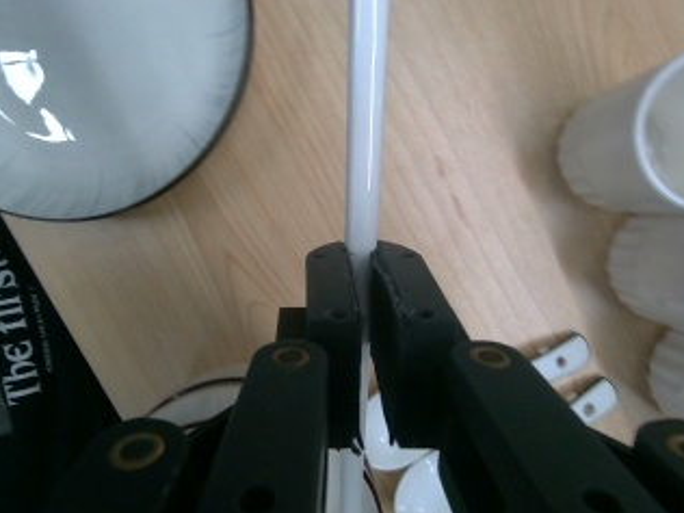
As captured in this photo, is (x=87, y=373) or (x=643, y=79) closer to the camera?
(x=643, y=79)

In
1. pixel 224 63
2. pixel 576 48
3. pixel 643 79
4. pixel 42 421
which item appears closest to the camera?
pixel 643 79

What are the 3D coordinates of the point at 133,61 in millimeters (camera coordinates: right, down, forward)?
(-104, -97, 227)

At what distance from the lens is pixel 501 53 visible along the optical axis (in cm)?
24.4

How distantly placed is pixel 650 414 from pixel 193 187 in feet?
0.913

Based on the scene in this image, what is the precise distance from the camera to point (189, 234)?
9.81 inches

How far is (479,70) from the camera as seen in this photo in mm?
245

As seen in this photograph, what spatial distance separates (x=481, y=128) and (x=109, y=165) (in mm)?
191

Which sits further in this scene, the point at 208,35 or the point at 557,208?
the point at 557,208

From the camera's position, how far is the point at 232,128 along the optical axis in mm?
244

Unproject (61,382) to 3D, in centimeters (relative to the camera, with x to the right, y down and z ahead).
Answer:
(-18.4, 8.2, 29.7)

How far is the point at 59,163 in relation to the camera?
22.9cm

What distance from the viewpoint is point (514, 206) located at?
252 mm

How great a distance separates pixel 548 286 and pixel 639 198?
0.071 m

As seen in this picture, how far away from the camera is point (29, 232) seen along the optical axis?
9.69 inches

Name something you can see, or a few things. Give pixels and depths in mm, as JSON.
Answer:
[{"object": "white plate", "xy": [55, 94], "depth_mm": 229}, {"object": "stick", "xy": [364, 126], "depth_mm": 90}]

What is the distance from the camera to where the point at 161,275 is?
9.88 inches

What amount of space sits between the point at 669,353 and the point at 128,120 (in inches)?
11.69
